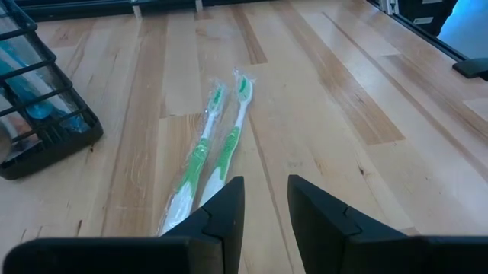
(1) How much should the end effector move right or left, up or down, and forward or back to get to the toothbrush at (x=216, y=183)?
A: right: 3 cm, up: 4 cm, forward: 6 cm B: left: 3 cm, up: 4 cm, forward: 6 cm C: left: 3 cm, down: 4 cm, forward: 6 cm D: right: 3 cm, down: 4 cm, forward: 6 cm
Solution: C: left: 3 cm, down: 4 cm, forward: 6 cm
